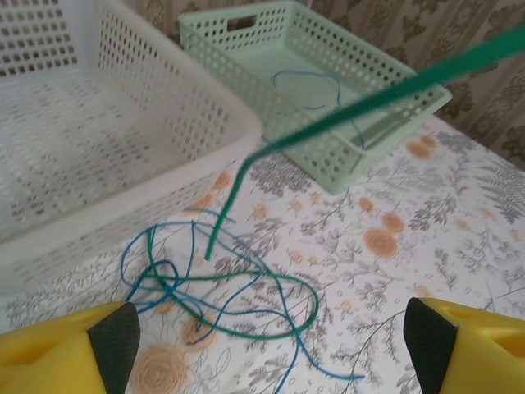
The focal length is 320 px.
Operator: Hey, is the flower-printed table cover at (429, 226) at most 90 centimeters away from the gripper's fingertips if you measure in a straight line?
Options: Yes | No
Robot: Yes
Operator: Direction check: does moving the flower-printed table cover at (429, 226) to the white basket at (120, 133) mean going left or right in the image?
Options: right | left
Robot: left
Operator: which way does the flower-printed table cover at (429, 226) move in the image to get to the white basket at (120, 133), up or down?
Options: up | down
Robot: up
